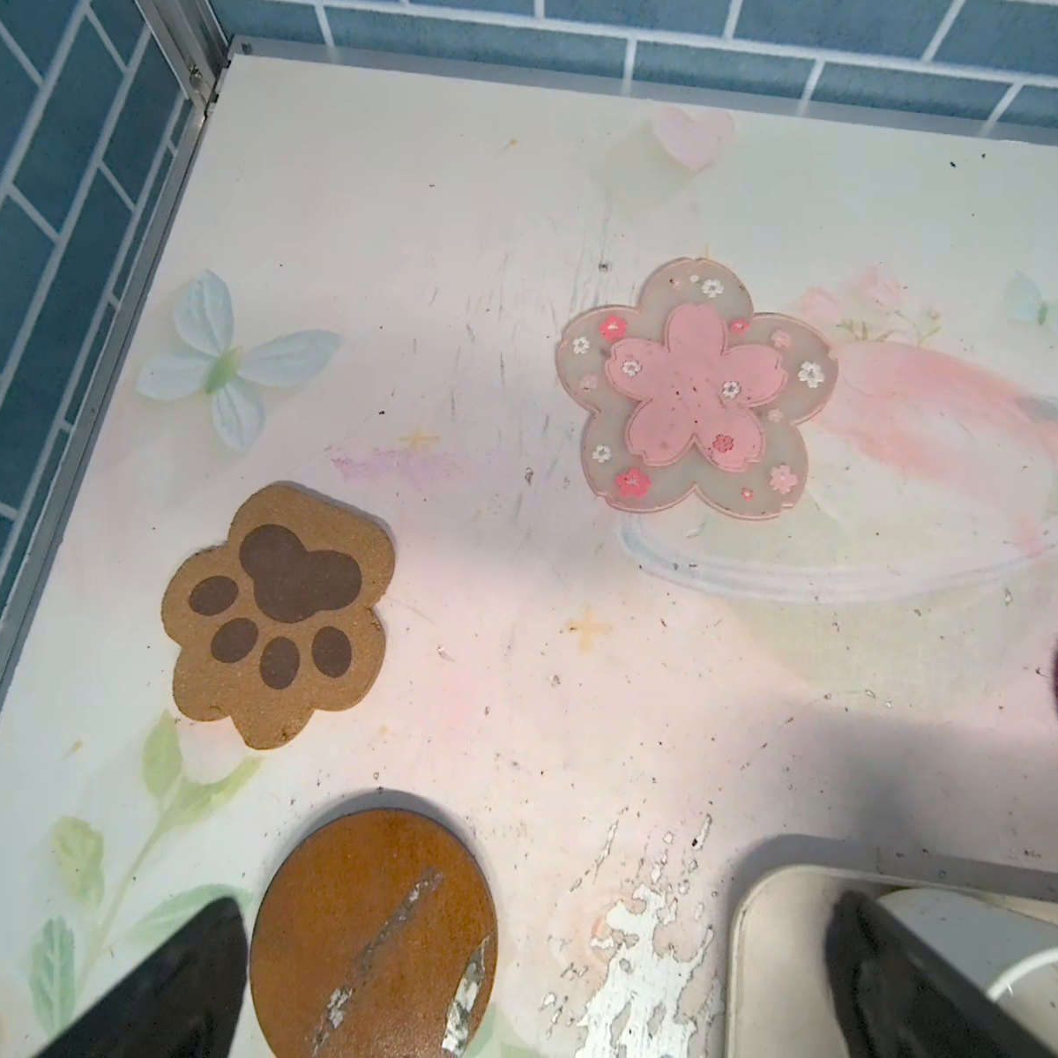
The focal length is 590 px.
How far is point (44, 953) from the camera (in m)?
0.271
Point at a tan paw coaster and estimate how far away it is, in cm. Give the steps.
Pixel: (276, 629)
Opposite edges: (178, 571), (380, 665)
Size in pixels = √((380 − 178)² + (665 − 571)²) = 223 px
Real size ≈ 12.0 cm
Distance = focal length × real size ÷ size in pixels = 590 × 12.0 ÷ 223 = 31.7 cm
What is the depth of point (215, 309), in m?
0.357
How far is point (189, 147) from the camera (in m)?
0.426
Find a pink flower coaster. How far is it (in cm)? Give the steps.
Pixel: (699, 380)
Opposite edges: (561, 379), (829, 395)
Size in pixels = √((829 − 561)² + (395 − 379)²) = 268 px
Real size ≈ 15.1 cm
Distance = focal length × real size ÷ size in pixels = 590 × 15.1 ÷ 268 = 33.2 cm
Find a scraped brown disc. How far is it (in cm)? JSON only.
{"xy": [376, 920], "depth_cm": 26.7}
